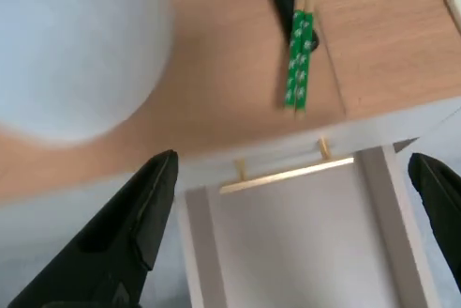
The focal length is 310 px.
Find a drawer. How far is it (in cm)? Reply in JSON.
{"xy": [306, 258], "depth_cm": 59.4}
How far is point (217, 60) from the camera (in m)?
0.232
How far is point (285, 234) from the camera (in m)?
0.601
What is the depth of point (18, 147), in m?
0.231
